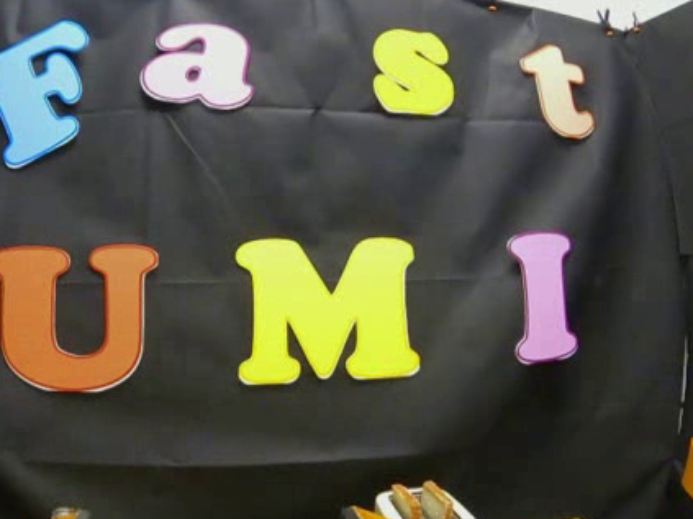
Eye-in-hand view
Input: distance from camera to the surface at (538, 0)? In millimetres, please. Roughly is fine.
Output: 1251 millimeters
Input: what depth is the surface at (418, 94) at
In millimetres, please. Roughly is fine.
Output: 1063 millimeters
Input: Next, the distance between the surface at (538, 0) and the surface at (418, 94). In millimetres, please. Roughly is fine.
Output: 627 millimeters
Input: In three-dimensional space, how far apart are the surface at (45, 261) and the surface at (202, 331)? In millimetres, please. Roughly is fine.
Output: 325 millimeters
Input: How far is the surface at (302, 18) from me, looking through this camera? In millimetres, please. Roughly is fine.
Output: 1048 millimeters
Input: When you look at this photo, can you tell me which of the two, the surface at (69, 246) or the surface at (487, 123), is positioned farther away from the camera that took it?
Output: The surface at (487, 123)
Input: From the camera, how far is the surface at (45, 261)? In millimetres, please. Roughly is fine.
Output: 824 millimeters
Input: Between the surface at (69, 246) and the surface at (487, 123), how far is it? In millimetres, please. Roughly is fine.
Output: 906 millimeters
